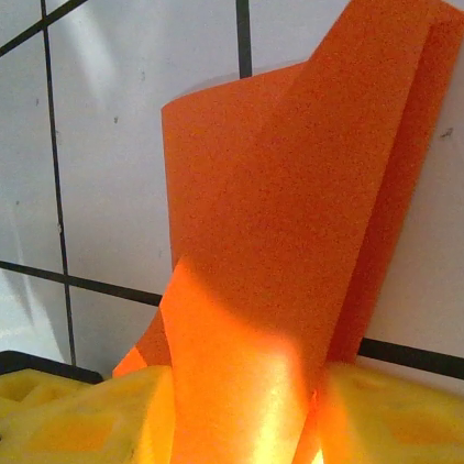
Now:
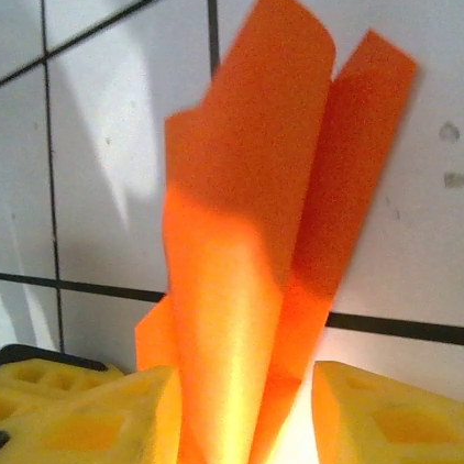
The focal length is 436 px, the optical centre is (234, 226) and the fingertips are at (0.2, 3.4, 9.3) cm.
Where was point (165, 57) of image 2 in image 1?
[183, 16]
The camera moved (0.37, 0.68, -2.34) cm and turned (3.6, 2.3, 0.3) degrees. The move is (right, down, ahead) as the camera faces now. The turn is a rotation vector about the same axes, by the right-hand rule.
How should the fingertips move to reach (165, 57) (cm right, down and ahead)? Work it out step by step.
In image 1: (183, 16)
Lens distortion: small
Corrected for the turn = (183, 16) rotated by (-3.6, -2.3, -0.3) degrees = (166, 48)
Disparity in y = 48 − 57 = -9 px, too small to triangulate
Depth by eye ≈ 14.0 cm
Right of the camera = (x − centre x) × depth / focal length = (165 − 234) × 14.0 / 436 = -2.2 cm
Down from the camera = (y − centre y) × depth / focal length = (57 − 226) × 14.0 / 436 = -5.4 cm
Offset = (right, down, depth) − fingertips = (-2.2, -5.4, 14.0) − (0.2, 3.4, 9.3) = (-2.4, -8.8, 4.7) cm
Would closing now pinch that exact spot? no
